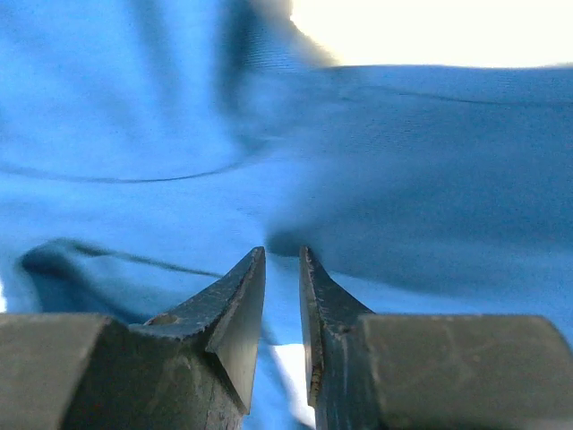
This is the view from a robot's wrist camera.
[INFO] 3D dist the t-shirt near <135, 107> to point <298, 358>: 14.2 cm
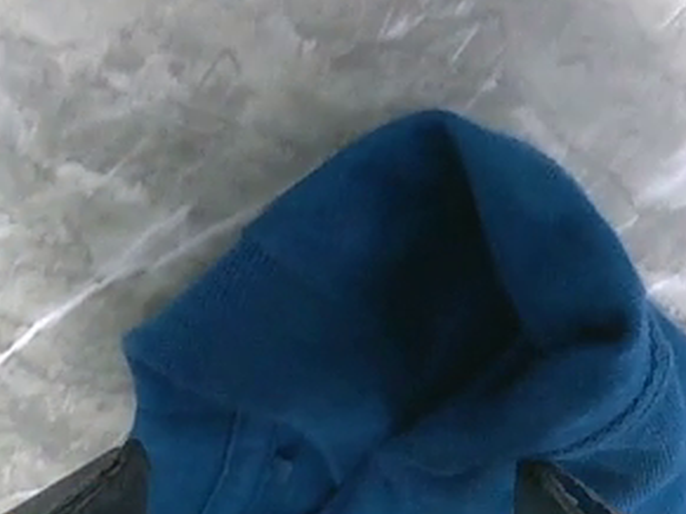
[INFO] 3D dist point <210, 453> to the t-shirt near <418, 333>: 4.6 cm
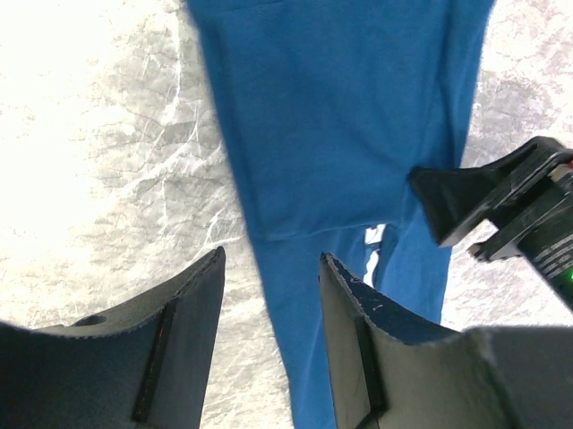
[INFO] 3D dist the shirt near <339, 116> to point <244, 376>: 25.8 cm
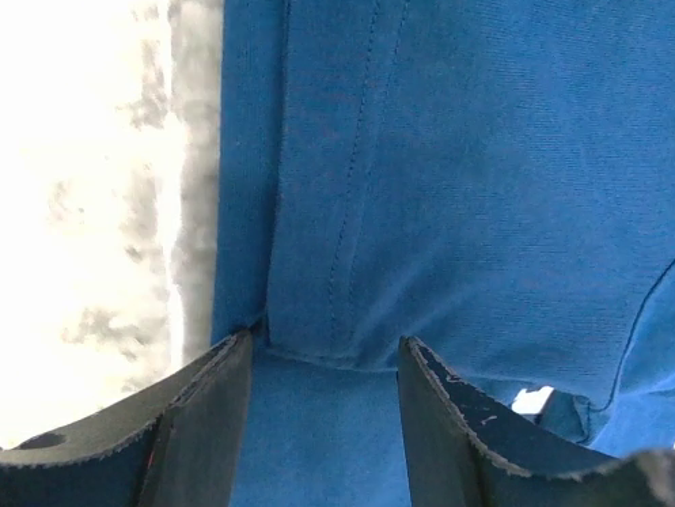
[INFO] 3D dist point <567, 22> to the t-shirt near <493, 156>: 4.0 cm
